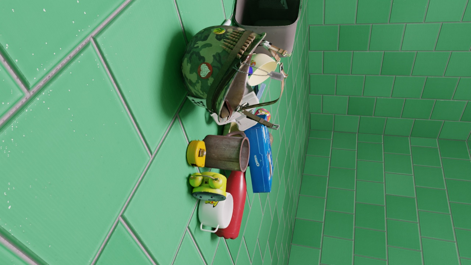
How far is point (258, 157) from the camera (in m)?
1.030
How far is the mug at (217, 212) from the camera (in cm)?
87.5
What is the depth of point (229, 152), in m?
0.833
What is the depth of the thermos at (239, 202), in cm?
98.1
